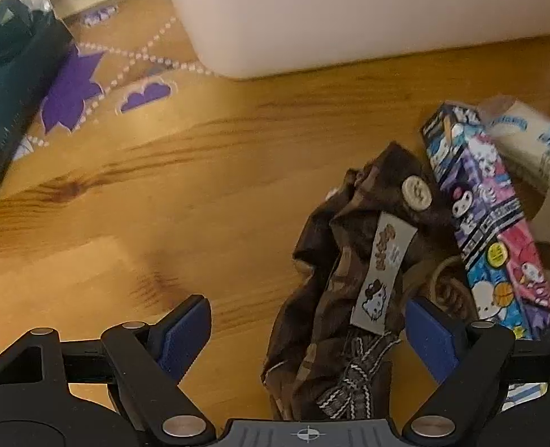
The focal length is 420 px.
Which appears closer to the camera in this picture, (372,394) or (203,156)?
(372,394)

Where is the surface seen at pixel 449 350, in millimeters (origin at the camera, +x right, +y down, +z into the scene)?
(44, 33, 98)

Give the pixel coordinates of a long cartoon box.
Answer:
[486,217]

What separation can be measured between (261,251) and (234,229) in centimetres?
2.0

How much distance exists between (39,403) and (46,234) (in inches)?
8.38

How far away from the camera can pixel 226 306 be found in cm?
21.6

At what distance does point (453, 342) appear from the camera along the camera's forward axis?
97mm

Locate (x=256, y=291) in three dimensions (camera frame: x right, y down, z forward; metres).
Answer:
(-0.010, 0.035, 0.215)

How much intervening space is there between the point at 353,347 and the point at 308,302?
0.028m

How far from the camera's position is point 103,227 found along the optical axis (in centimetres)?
24.1

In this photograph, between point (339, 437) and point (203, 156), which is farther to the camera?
point (203, 156)

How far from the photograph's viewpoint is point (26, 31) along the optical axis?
0.707 ft

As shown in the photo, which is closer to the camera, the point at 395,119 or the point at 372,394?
the point at 372,394

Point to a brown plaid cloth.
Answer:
(356, 280)

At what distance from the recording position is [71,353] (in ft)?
0.291

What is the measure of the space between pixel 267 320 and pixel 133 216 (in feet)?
0.327

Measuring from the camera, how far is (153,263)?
0.231 metres

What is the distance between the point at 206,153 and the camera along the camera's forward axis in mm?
240

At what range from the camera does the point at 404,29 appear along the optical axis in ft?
0.703

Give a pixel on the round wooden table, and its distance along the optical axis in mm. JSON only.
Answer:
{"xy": [130, 183], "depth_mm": 245}
